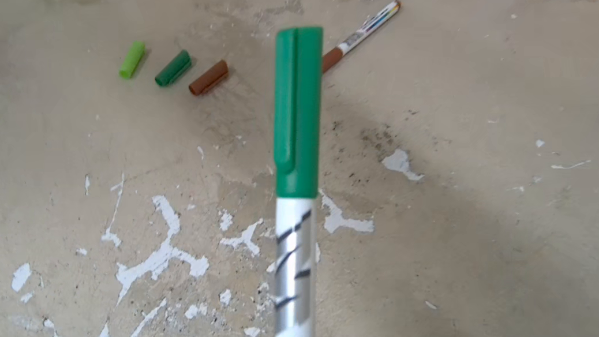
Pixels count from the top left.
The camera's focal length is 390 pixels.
Q: Before I do anything, I need to know how wide the green cap near (302, 40) is. I need it in m.
A: 0.011 m
Q: How long is the green cap near (302, 40) from one end to the other?
A) 0.062 m B) 0.039 m
A: B) 0.039 m
Q: Hey, which is nearer the camera, the green cap near (302, 40) or the brown cap near (213, 76)?
A) the green cap B) the brown cap
A: A) the green cap
